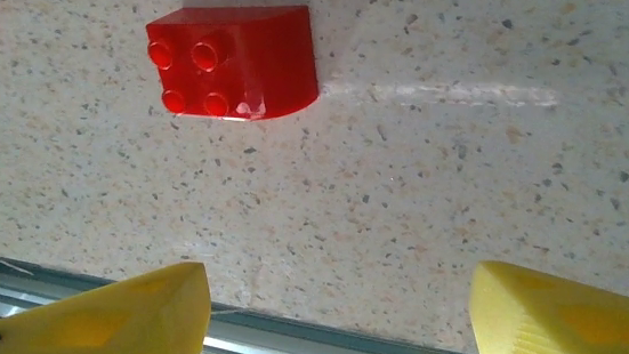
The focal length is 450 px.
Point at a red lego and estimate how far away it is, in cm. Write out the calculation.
Location: (240, 64)
Endpoints: (156, 65), (314, 62)
Apparent size = √((314 − 156)² + (65 − 62)²) = 158 px
Real size ≈ 4.9 cm
Distance from the camera = focal length × real size ÷ apparent size = 450 × 4.9 ÷ 158 = 14.0 cm
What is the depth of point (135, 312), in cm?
6.8
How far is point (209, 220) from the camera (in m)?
0.204
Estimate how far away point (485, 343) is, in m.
0.085
